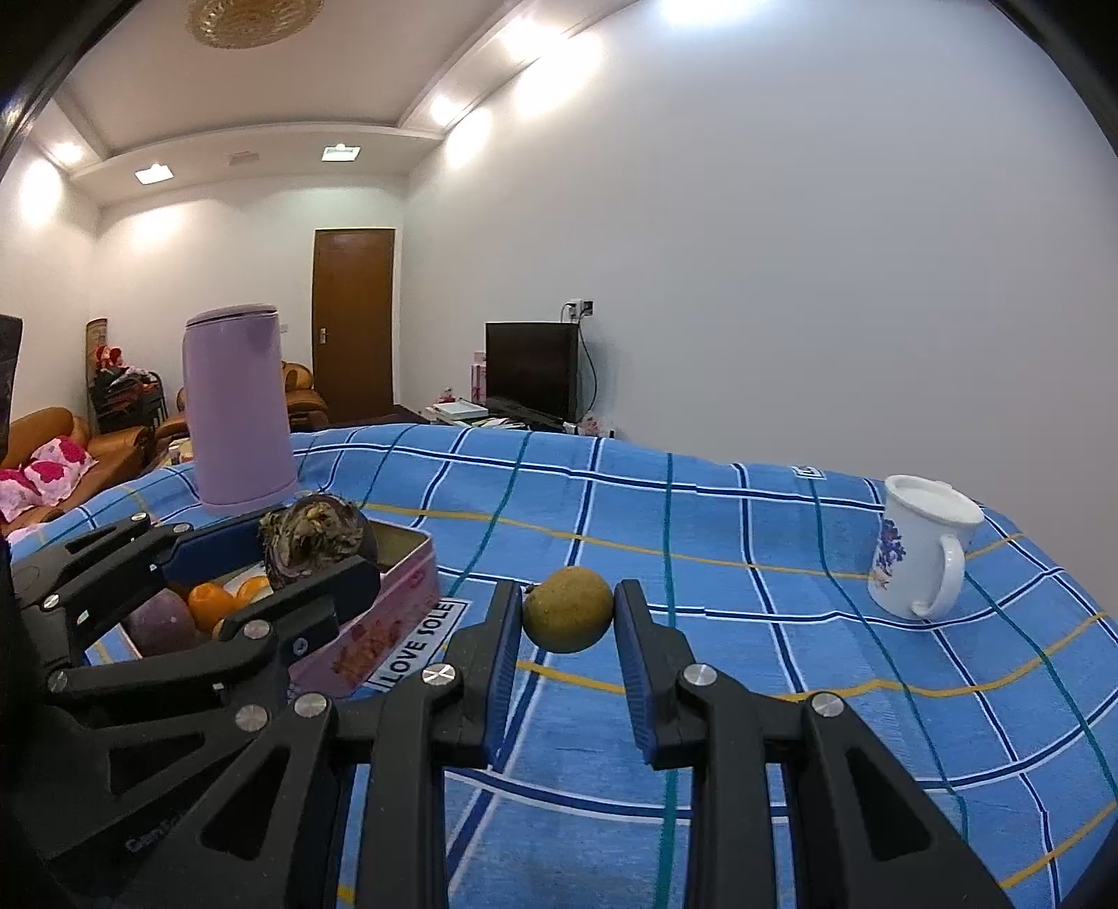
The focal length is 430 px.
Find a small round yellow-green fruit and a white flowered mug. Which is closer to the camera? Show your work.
Small round yellow-green fruit: pixel (568, 613), depth ≈ 11.2 cm
White flowered mug: pixel (929, 522), depth ≈ 22.9 cm
Compare the depths: 11.2 < 22.9
Closer to the camera: small round yellow-green fruit
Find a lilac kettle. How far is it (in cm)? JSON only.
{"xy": [230, 348], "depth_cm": 33.5}
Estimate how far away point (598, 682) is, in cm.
22.2
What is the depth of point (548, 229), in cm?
197.4
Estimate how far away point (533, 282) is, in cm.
214.8
